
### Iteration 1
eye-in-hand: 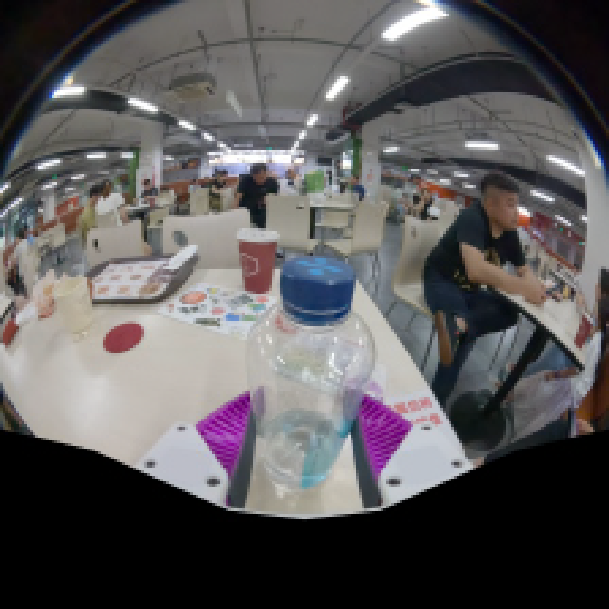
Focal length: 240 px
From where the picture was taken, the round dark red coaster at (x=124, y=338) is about 32.9 cm away.

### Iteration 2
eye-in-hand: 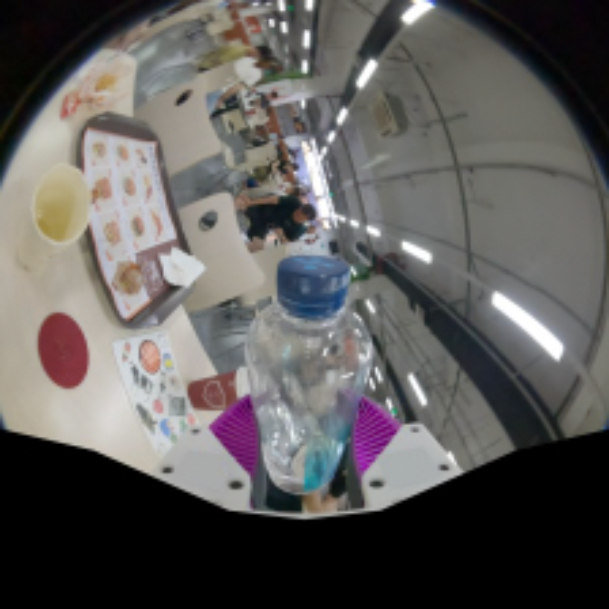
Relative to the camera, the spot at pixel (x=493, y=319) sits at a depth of 283.4 cm.

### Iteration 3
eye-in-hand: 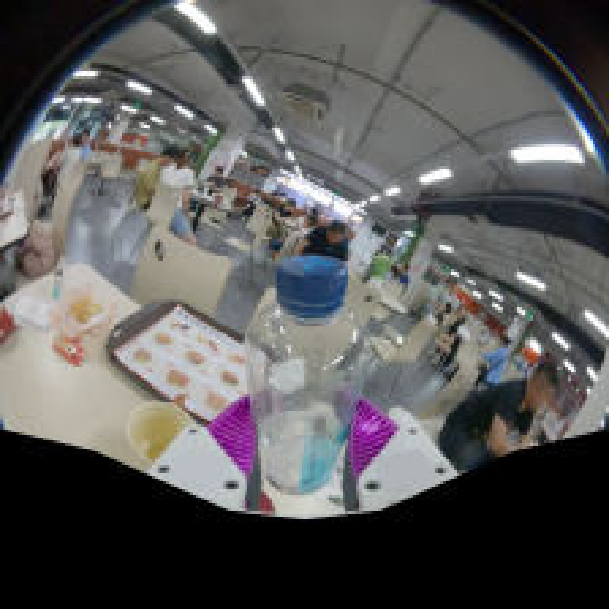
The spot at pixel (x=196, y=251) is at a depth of 70.8 cm.
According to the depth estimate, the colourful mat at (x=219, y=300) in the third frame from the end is 47.2 cm from the camera.
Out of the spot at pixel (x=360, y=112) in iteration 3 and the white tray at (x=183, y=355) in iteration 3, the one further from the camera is the spot at pixel (x=360, y=112) in iteration 3.
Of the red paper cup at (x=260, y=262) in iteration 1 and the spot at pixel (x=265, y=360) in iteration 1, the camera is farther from the red paper cup at (x=260, y=262) in iteration 1.
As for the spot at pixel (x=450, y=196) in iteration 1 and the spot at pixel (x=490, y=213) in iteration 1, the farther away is the spot at pixel (x=450, y=196) in iteration 1.
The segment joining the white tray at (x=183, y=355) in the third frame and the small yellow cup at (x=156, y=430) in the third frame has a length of 21.8 cm.
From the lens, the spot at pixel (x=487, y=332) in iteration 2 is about 298.9 cm away.
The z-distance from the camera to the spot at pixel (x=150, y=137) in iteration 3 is 458.1 cm.
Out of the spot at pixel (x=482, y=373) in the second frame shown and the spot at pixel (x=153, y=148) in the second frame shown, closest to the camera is the spot at pixel (x=153, y=148) in the second frame shown.
